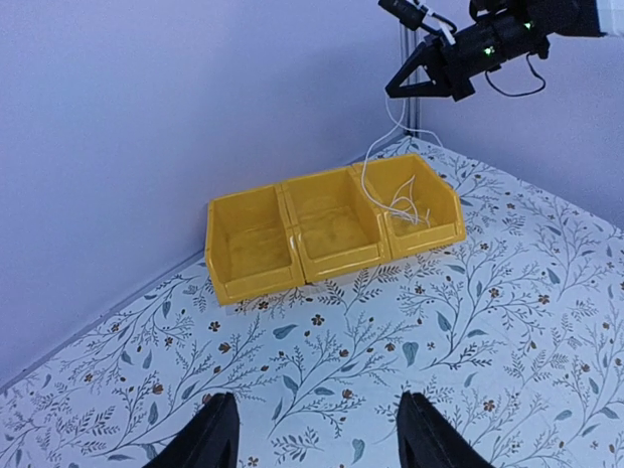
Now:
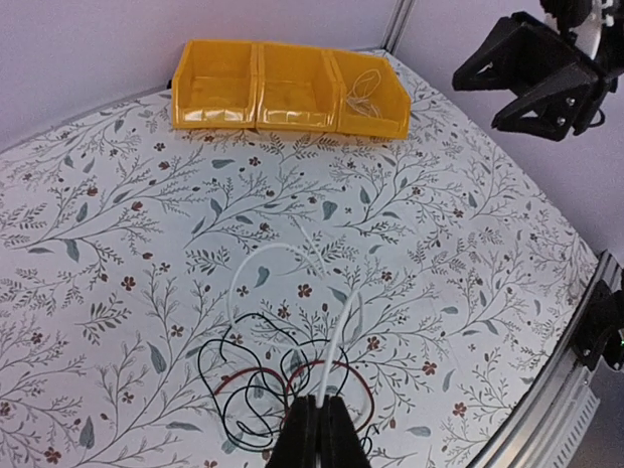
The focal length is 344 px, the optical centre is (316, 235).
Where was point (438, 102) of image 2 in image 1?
[482, 173]
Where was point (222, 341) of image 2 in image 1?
out of view
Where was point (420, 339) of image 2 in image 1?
[539, 460]
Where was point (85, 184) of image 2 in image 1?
[148, 382]
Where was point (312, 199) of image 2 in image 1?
[390, 346]
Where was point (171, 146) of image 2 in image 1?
[226, 323]
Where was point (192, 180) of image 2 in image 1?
[258, 359]
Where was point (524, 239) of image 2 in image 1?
[617, 293]
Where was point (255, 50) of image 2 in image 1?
[280, 194]
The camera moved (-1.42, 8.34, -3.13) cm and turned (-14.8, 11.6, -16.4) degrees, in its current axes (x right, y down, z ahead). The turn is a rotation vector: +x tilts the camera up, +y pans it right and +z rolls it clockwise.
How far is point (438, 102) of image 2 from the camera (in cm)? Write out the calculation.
In image 1: (482, 173)
Lens distortion: too large to triangulate
Depth ~ 67.6 cm
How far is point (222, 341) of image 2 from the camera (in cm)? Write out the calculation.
In image 1: out of view, so can't triangulate
Depth ~ 32.5 cm
